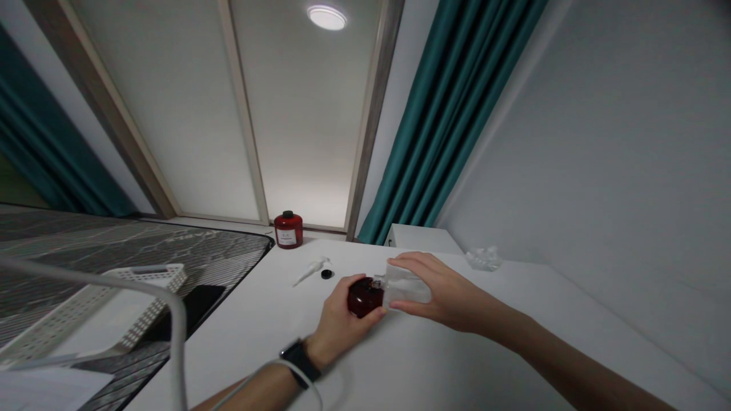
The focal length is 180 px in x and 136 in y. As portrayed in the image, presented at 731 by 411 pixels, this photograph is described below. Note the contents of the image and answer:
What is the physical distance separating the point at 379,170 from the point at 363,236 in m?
0.74

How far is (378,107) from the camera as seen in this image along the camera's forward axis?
1.00 metres

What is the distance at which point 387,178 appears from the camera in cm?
116.2

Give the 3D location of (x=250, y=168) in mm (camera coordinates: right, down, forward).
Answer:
(-908, -416, 1426)

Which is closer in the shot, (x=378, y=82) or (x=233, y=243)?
(x=233, y=243)

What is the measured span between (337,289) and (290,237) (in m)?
0.28

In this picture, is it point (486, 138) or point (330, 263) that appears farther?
point (486, 138)

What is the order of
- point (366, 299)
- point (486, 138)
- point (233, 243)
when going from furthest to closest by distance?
1. point (486, 138)
2. point (233, 243)
3. point (366, 299)

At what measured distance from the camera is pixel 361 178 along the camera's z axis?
1.29 m

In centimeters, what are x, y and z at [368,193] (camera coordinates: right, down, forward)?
(2.6, -14.0, 131.8)

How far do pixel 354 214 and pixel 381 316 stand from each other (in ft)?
4.19

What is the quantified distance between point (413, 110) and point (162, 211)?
2.39 meters

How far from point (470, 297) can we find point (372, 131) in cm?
116.7

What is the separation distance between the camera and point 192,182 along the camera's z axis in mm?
1592

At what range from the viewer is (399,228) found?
1227 millimetres

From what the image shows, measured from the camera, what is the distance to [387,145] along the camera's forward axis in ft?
3.49

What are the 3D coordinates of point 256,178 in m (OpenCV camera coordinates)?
(-0.901, -0.331, 1.483)

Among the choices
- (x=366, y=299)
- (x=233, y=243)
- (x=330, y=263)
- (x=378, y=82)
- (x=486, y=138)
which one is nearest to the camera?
(x=366, y=299)

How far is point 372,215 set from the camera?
136.8cm

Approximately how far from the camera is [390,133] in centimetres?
101.9

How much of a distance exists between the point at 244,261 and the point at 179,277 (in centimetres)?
17.7

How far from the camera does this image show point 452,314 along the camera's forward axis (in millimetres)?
203
